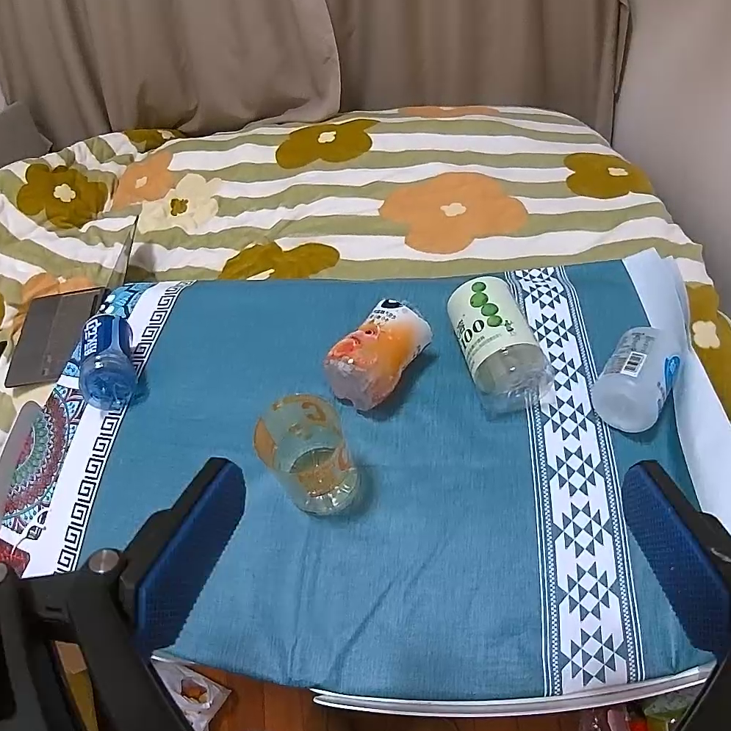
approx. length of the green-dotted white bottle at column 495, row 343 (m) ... 0.116
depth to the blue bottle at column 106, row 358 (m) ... 0.350
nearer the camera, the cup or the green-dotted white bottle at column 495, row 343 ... cup
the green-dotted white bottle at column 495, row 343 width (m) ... 0.058
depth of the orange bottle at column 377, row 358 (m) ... 0.346
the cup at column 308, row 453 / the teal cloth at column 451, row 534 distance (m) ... 0.119
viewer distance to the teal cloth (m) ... 0.303
